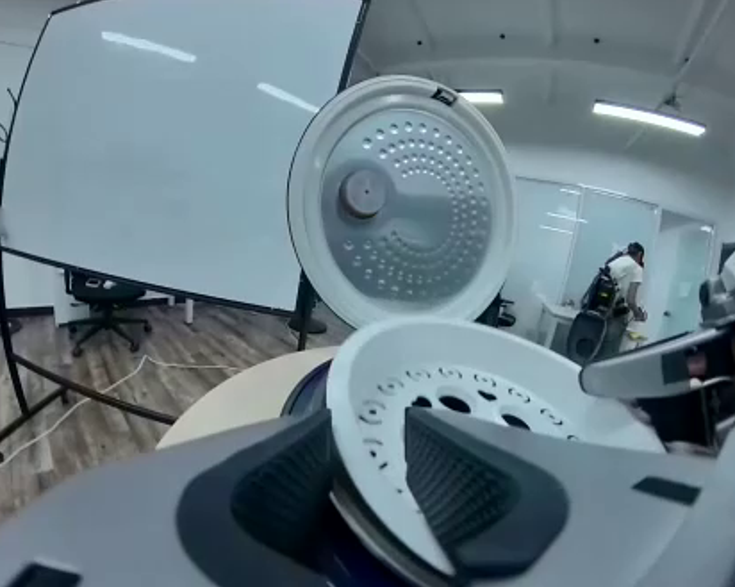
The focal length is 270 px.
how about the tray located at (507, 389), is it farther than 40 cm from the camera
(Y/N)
N
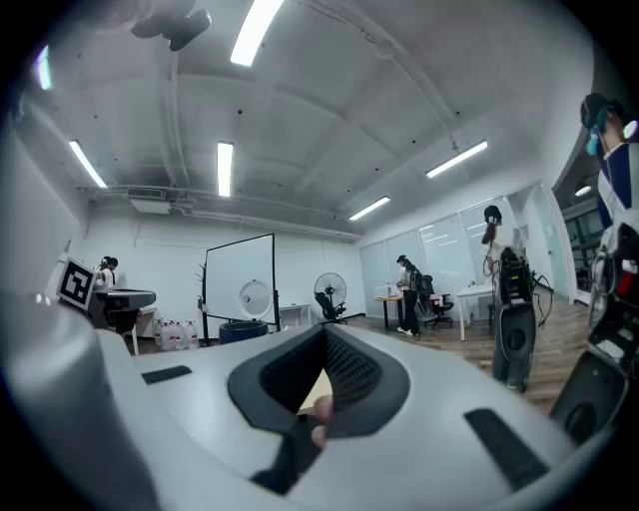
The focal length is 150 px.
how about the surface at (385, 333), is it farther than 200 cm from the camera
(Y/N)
Y
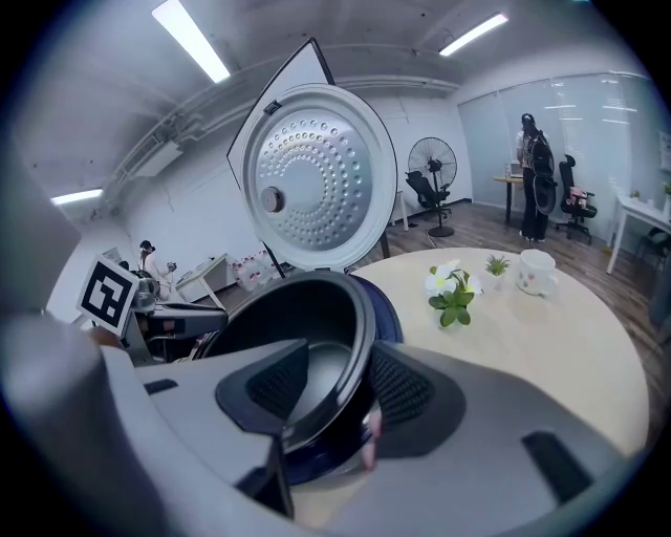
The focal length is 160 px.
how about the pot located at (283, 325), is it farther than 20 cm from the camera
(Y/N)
N
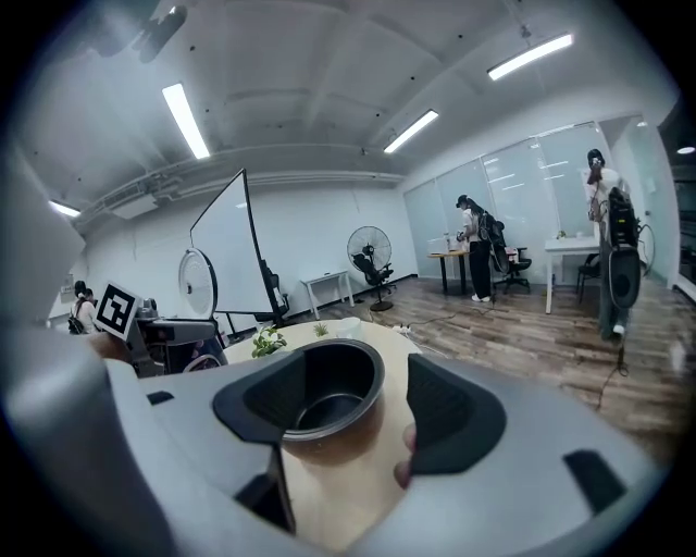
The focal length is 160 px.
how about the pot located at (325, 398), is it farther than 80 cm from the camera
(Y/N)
N
